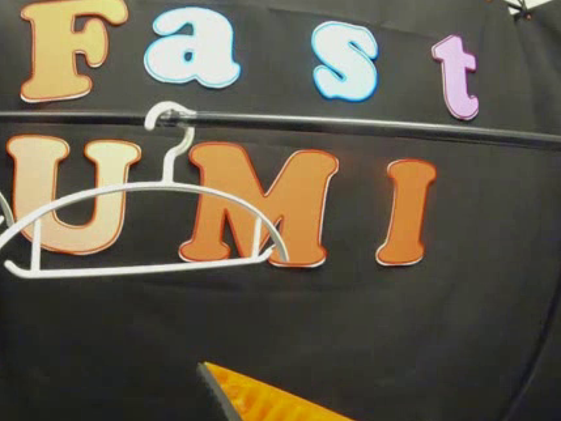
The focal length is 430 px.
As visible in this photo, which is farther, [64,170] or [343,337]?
[343,337]

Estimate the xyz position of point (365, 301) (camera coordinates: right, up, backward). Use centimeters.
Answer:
(23.9, -26.3, -107.1)

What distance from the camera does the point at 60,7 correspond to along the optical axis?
0.821m

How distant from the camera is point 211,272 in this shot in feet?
3.322

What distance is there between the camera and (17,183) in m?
0.832

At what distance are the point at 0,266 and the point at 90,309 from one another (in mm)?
268

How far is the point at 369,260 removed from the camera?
105.7 cm

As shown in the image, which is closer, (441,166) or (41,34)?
(41,34)

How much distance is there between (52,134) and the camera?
2.795 feet

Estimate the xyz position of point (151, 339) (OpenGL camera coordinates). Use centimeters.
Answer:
(-30.1, -37.6, -98.3)

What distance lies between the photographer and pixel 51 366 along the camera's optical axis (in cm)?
92.8

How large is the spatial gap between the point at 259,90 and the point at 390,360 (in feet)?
2.909

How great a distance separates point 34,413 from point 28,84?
1.054m

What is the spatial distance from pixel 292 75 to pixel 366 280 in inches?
23.70

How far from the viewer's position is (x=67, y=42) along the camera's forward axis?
0.835 meters

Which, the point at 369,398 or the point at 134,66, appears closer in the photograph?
the point at 134,66

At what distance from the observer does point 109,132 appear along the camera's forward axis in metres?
0.898
